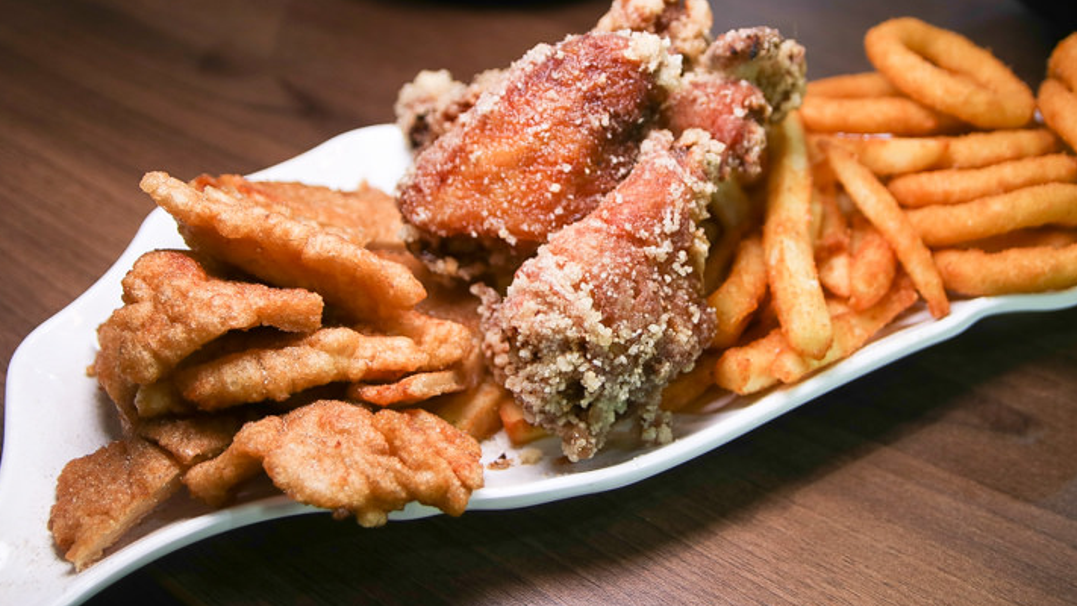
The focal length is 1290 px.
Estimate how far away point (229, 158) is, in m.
0.563
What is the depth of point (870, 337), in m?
0.437
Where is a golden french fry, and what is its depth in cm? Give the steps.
Position in the image: (792, 243)
Opposite edges: (786, 115), (802, 352)
Span in pixels = √((802 − 786)² + (352 − 115)²) = 238 px
True span ≈ 7.8 cm
Distance from the camera = focal length × true span / span in pixels = 1290 × 7.8 / 238 = 42.3 cm
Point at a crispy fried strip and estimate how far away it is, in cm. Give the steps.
Position in the image: (285, 250)
Opposite edges: (143, 187), (415, 302)
Span in pixels = √((415 − 143)² + (302 − 187)²) = 295 px
True span ≈ 8.6 cm
Distance from the camera = focal length × true span / span in pixels = 1290 × 8.6 / 295 = 37.6 cm
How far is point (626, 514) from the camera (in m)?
0.408
